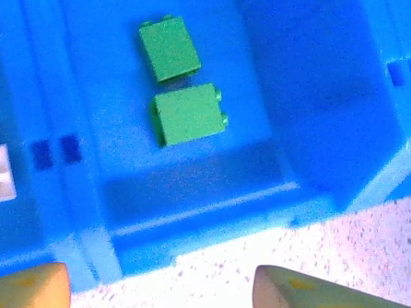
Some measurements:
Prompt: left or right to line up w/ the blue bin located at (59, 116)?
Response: I'm going with left.

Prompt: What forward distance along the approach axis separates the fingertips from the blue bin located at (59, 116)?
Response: Around 2 in forward.

